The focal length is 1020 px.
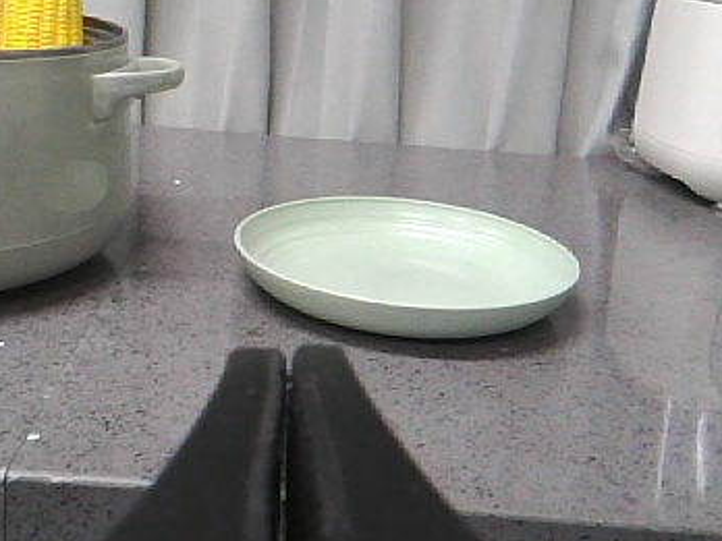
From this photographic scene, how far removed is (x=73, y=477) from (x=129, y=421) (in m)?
0.047

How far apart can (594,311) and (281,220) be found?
192mm

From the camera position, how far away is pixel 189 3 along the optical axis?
975mm

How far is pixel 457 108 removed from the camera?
1.010 meters

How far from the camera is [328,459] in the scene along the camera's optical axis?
0.094m

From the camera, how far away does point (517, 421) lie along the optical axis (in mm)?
475

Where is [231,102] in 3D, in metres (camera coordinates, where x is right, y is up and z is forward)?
(-0.125, 0.162, 0.991)

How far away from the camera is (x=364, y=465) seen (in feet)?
0.306

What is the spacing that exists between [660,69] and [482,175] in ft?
0.566

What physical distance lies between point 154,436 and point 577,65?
690 millimetres

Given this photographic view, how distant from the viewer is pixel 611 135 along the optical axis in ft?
3.296

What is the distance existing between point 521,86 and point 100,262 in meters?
0.516

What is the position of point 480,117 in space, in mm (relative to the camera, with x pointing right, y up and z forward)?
(116, 149, 1011)

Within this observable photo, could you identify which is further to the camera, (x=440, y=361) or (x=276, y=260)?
(x=276, y=260)

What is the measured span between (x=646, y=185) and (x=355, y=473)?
0.875 meters

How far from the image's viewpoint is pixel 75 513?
0.399m

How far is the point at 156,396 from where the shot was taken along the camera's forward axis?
1.515 feet

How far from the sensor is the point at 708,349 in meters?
0.579

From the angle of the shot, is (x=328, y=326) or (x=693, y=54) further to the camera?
(x=693, y=54)

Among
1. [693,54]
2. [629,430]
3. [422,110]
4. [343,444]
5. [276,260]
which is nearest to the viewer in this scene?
[343,444]

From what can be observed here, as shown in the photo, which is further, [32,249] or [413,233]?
[413,233]

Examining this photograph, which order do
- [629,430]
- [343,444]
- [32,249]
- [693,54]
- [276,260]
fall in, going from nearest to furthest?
1. [343,444]
2. [629,430]
3. [32,249]
4. [276,260]
5. [693,54]

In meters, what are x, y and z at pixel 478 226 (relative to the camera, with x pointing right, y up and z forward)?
(0.073, 0.028, 0.660)
